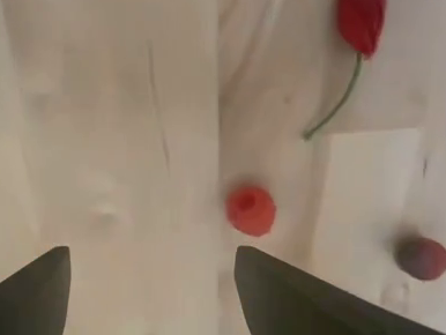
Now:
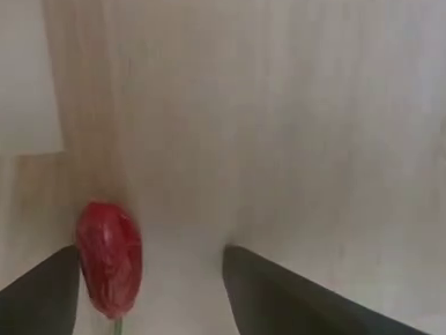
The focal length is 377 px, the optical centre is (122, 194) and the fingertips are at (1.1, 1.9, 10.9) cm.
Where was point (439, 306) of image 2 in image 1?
out of view
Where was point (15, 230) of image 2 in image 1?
[287, 7]
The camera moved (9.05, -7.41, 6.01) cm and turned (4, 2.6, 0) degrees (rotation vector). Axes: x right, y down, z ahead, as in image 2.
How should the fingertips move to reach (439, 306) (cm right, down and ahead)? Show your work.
In image 1: out of view, so can't triangulate
Depth ≈ 10.7 cm
Right of the camera = (x − centre x) × depth ÷ focal length = (439 − 122) × 10.7 ÷ 377 = 9.0 cm
Down from the camera = (y − centre y) × depth ÷ focal length = (306 − 194) × 10.7 ÷ 377 = 3.2 cm
Offset = (right, down, depth) − fingertips = (9.0, 3.2, 10.7) − (1.1, 1.9, 10.9) = (7.9, 1.3, -0.2) cm
Between the fingers? no
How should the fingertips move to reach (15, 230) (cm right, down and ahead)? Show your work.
In image 1: (287, 7)
Lens distortion: small
Corrected for the turn = (287, 7) rotated by (-4, -2.6, 0) degrees = (262, 42)
Disparity in x = 262 − 15 = 247 px
Pixels from centre = 262 − 122 = 140 px
Depth = (focal length × move right − pixels from centre × move ahead) ÷ disparity = (377 × 9.05 − 140 × 6.01) ÷ 247 = (3411.85 − 841.4) ÷ 247 = 2570.45 ÷ 247 = 10.4 cm
Right of the camera = (x − centre x) × depth ÷ focal length = (15 − 122) × 10.4 ÷ 377 = -3.0 cm
Down from the camera = (y − centre y) × depth ÷ focal length = (230 − 194) × 10.4 ÷ 377 = 1.0 cm
Offset = (right, down, depth) − fingertips = (-3.0, 1.0, 10.4) − (1.1, 1.9, 10.9) = (-4.1, -0.9, -0.5) cm
Between the fingers? maybe
